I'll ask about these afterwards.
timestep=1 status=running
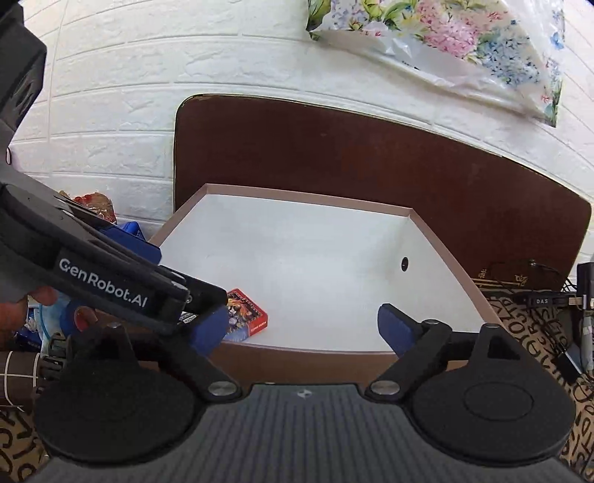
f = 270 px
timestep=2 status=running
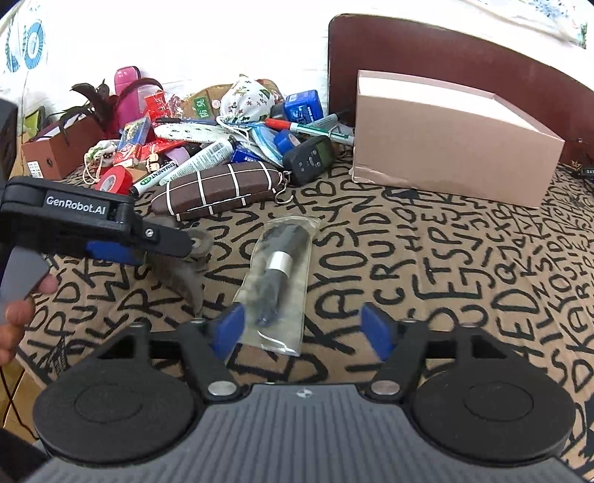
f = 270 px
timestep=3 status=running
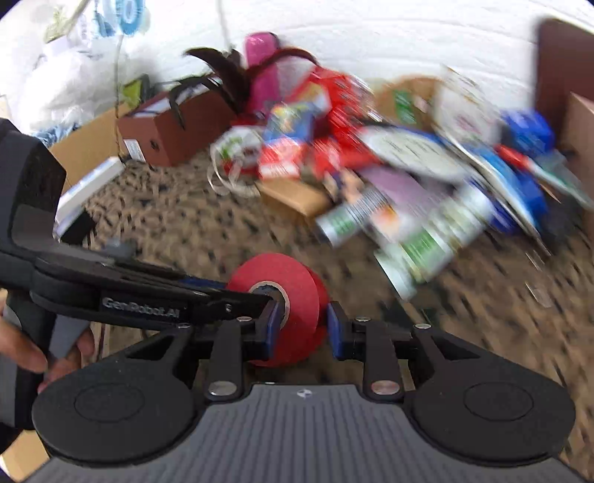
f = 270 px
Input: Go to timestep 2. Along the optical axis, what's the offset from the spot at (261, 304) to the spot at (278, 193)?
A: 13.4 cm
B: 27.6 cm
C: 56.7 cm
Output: A
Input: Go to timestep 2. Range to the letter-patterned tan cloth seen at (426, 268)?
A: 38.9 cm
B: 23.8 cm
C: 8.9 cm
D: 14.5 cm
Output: B
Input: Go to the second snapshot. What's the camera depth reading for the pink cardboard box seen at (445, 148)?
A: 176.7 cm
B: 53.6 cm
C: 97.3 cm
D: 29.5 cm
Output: D
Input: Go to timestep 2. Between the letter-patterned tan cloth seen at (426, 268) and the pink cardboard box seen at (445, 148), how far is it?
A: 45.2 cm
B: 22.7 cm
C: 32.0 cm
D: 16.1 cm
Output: D
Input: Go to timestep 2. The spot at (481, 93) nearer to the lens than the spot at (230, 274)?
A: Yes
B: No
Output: B
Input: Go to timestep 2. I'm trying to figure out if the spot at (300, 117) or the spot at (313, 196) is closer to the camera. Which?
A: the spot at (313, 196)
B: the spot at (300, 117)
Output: A
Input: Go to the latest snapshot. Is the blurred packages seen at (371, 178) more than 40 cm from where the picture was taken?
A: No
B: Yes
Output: A
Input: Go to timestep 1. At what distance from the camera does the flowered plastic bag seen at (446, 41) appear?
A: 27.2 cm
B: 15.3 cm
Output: A
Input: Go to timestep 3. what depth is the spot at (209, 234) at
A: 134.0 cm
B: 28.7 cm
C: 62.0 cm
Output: B
